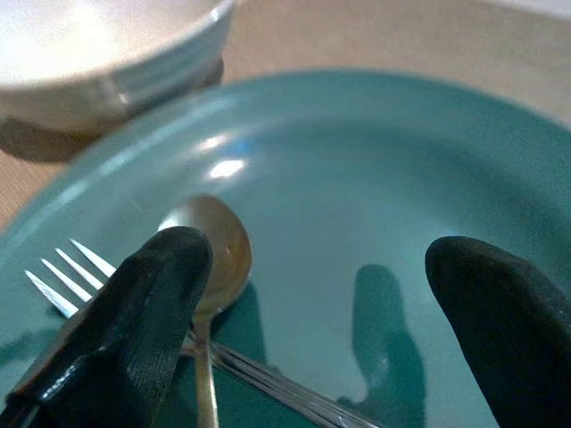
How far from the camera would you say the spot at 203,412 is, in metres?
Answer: 0.101 m or so.
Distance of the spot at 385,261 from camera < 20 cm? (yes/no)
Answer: Yes
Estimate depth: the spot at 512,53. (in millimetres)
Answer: Looks like 237 mm.
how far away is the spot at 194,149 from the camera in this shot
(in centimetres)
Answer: 15.3 cm, roughly.
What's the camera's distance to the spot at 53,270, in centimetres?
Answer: Close to 12.2 cm.
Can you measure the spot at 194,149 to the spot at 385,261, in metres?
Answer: Just about 0.090 m.
